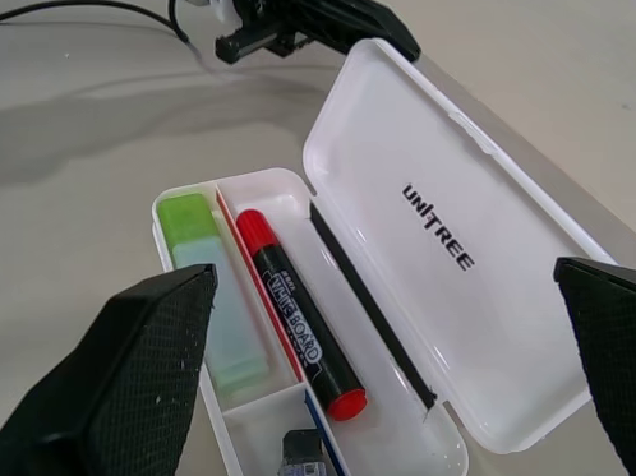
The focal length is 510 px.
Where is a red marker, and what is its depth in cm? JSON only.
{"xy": [336, 384], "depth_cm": 20.8}
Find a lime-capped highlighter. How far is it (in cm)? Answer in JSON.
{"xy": [234, 351], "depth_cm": 23.4}
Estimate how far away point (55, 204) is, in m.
0.29
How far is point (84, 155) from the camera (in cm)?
32.1
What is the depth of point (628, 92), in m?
0.50
